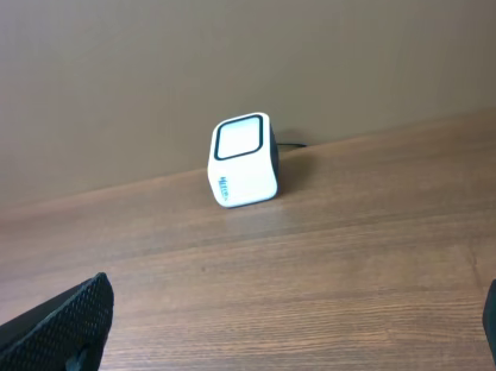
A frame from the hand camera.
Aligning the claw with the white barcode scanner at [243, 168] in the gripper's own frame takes 3.0 inches to the left and 6.1 inches down.
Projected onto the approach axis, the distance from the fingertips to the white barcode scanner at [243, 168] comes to 15.1 inches.
